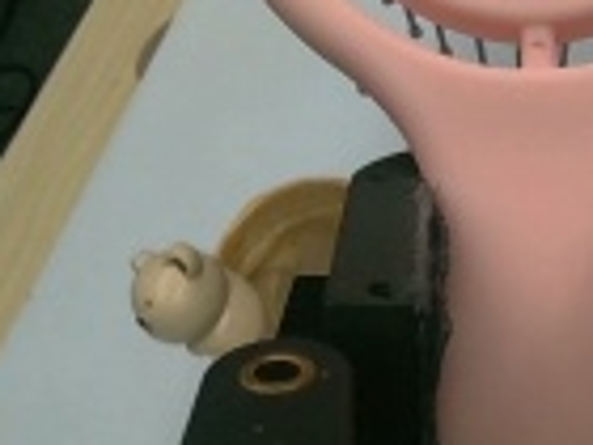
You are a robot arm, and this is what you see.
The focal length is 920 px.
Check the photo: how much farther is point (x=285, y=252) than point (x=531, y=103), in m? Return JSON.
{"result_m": 0.217}
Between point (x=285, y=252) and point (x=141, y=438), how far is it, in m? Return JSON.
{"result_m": 0.114}
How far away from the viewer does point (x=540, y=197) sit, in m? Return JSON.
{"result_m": 0.079}
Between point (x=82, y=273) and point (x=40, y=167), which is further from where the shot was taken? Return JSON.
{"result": "point (x=40, y=167)"}
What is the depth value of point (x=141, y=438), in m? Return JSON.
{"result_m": 0.367}
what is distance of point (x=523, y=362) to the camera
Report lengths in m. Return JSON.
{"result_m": 0.080}
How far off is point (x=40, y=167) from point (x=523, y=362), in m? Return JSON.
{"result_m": 0.464}
